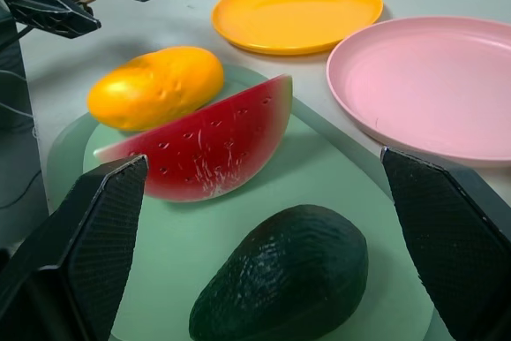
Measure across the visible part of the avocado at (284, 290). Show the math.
Actual span ≈ 5.2 cm
Edges: (233, 250), (334, 330)
Span in pixels = √((334 − 233)² + (330 − 250)²) = 129 px
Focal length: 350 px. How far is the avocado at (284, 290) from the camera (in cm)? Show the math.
Distance = focal length × actual span ÷ span in pixels = 350 × 5.2 ÷ 129 = 14.1 cm
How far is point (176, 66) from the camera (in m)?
0.265
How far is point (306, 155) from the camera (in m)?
0.242
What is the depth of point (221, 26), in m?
0.407
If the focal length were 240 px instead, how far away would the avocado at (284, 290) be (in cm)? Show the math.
Distance = focal length × actual span ÷ span in pixels = 240 × 5.2 ÷ 129 = 9.7 cm
